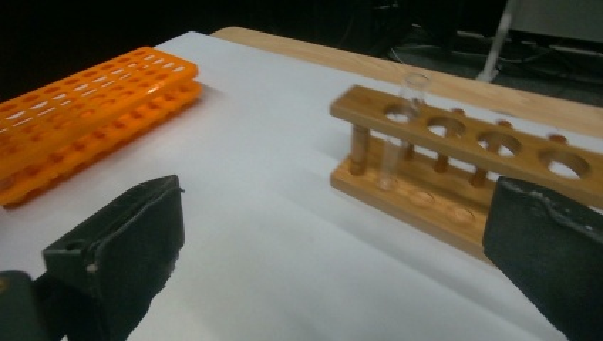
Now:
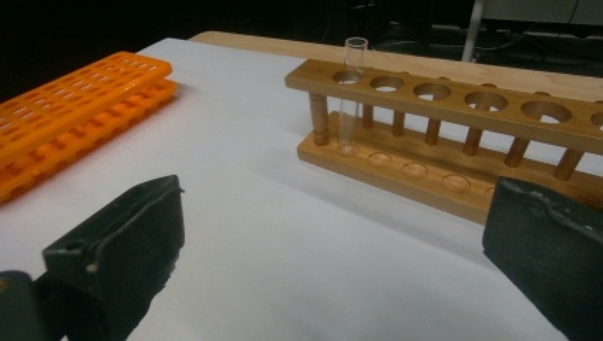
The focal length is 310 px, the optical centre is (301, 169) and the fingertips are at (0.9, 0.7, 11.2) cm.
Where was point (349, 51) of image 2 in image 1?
[406, 86]
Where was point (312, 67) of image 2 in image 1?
[360, 96]
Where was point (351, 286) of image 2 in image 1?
out of view
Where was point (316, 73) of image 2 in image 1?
[365, 104]
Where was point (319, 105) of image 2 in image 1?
[361, 137]
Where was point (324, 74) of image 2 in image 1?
[374, 106]
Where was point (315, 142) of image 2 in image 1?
[350, 171]
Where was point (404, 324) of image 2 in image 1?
out of view
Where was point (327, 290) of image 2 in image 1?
out of view
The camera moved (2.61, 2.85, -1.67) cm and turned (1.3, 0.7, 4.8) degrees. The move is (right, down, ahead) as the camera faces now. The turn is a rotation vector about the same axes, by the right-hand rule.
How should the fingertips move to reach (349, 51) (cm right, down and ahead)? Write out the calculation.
Match in image 1: (406, 86)
Lens distortion: small
Without the rotation = (406, 86) rotated by (-1.3, -0.7, -4.8) degrees = (394, 86)
Shift in x = 394 - 349 = 45 px
Pixels from centre = 394 - 301 = 93 px
Depth = (focal length × move right - pixels from centre × move ahead) / shift = (310 × 2.61 - 93 × (-1.67)) / 45 = (809.1 - (-155.31)) / 45 = 964.41 / 45 = 21.4 cm
Right of the camera ≈ 3.4 cm
Down from the camera ≈ -8.3 cm
Offset = (right, down, depth) - fingertips = (3.4, -8.3, 21.4) - (0.9, 0.7, 11.2) = (2.5, -9.0, 10.2) cm
Would closing now pinch that exact spot? no
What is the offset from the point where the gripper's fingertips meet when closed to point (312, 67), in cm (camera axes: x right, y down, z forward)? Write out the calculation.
Match in image 1: (360, 96)
Lens distortion: small
Without the rotation = (360, 96) rotated by (-1.3, -0.7, -4.8) degrees = (350, 99)
Shift in x = 350 - 312 = 38 px
Pixels from centre = 350 - 301 = 49 px
Depth = (focal length × move right - pixels from centre × move ahead) / shift = (310 × 2.61 - 49 × (-1.67)) / 38 = (809.1 - (-81.83)) / 38 = 890.93 / 38 = 23.4 cm
Right of the camera = (x - centre x) × depth / focal length = (312 - 301) × 23.4 / 310 = 0.8 cm
Down from the camera = (y - centre y) × depth / focal length = (67 - 169) × 23.4 / 310 = -7.7 cm
Offset = (right, down, depth) - fingertips = (0.8, -7.7, 23.4) - (0.9, 0.7, 11.2) = (-0.1, -8.4, 12.2) cm
Would closing now pinch that exact spot? no
